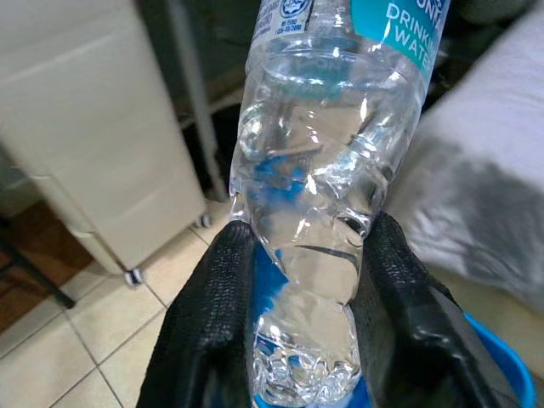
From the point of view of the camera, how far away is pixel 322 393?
104 mm

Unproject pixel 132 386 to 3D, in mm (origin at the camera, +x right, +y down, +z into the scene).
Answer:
(-325, 417, 783)

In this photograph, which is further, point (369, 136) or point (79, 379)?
point (79, 379)

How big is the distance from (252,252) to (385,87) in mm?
48

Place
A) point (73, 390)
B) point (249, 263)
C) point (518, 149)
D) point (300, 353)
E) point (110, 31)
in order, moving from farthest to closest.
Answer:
1. point (73, 390)
2. point (110, 31)
3. point (518, 149)
4. point (300, 353)
5. point (249, 263)

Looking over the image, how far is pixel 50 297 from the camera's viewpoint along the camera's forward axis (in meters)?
0.91

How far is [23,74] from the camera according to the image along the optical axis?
0.55 m

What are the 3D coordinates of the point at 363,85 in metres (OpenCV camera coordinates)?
(0.020, -0.027, 0.079)

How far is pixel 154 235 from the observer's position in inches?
35.41

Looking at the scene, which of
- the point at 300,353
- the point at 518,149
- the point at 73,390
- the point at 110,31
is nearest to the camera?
the point at 300,353

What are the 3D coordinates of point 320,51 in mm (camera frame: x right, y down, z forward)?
(11, -36, 81)

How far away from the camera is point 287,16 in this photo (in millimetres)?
83

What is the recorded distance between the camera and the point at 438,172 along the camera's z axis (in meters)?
0.48

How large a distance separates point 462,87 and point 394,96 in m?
0.56

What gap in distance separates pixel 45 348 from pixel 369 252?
3.328 ft

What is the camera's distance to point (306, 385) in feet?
0.34

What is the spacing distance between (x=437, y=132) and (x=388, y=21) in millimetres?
467

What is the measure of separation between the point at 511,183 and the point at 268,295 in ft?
1.44

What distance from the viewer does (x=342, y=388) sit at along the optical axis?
0.10 metres

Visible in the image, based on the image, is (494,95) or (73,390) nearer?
(494,95)

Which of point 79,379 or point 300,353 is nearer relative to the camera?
point 300,353

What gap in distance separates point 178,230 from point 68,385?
43.3cm

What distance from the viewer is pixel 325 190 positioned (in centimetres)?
7.9
